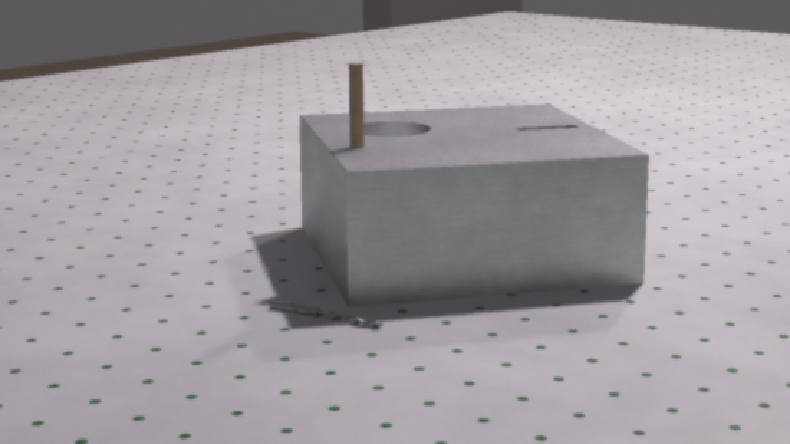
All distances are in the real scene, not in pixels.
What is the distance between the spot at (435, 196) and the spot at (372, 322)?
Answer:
5.6cm.
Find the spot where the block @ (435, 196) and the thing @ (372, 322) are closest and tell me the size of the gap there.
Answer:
1.3cm.
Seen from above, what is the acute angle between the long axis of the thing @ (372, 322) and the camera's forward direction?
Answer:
59°.
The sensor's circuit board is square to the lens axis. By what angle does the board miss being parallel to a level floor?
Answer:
75°.
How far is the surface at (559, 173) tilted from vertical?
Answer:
0°.
